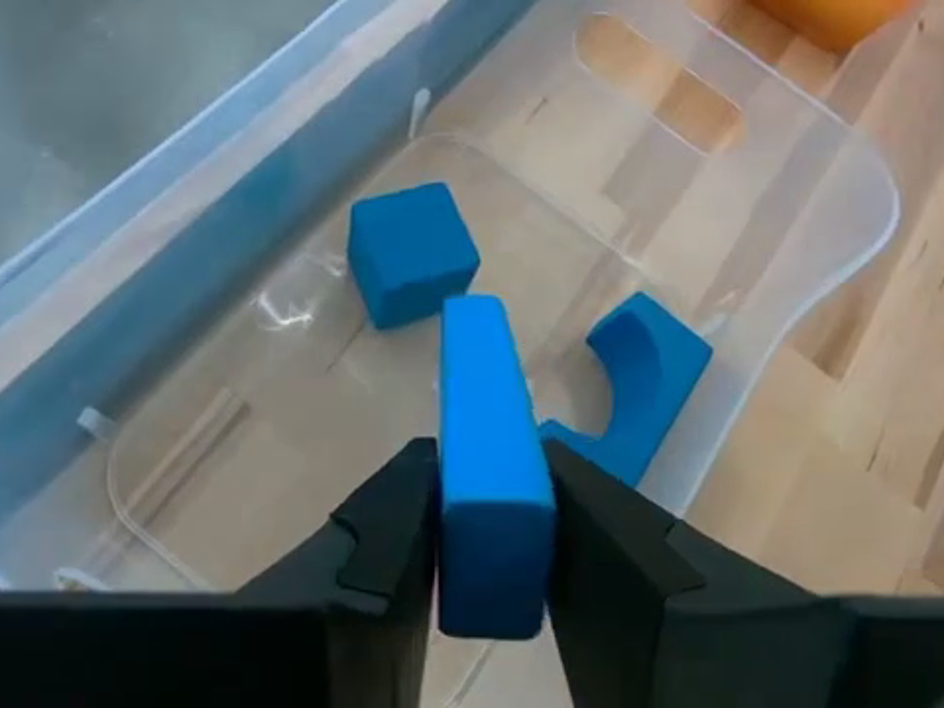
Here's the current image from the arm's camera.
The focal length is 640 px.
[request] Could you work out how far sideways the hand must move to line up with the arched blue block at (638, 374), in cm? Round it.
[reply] 5 cm to the right
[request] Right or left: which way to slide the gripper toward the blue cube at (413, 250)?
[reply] Left
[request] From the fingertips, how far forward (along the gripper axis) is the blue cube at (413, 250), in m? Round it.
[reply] Around 0.08 m
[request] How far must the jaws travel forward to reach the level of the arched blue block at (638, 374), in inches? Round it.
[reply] Around 3 in
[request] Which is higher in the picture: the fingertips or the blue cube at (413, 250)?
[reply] The blue cube at (413, 250)
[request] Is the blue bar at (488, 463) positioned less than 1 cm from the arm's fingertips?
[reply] No
